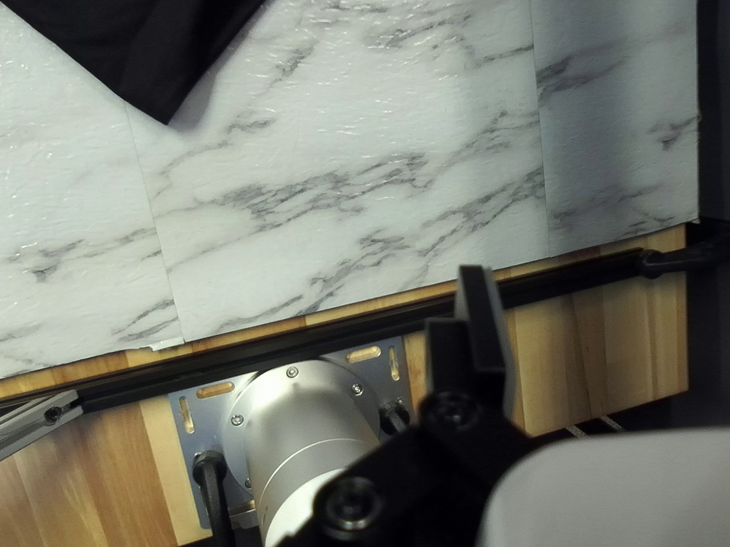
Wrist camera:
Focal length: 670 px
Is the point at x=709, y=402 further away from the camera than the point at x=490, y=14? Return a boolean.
true
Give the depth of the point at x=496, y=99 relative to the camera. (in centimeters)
52.0
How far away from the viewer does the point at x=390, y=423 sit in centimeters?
55.0
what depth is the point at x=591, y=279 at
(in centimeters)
57.1
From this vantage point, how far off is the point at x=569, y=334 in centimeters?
59.7
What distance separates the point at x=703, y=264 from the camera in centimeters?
57.5
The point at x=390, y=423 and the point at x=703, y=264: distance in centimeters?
30.7
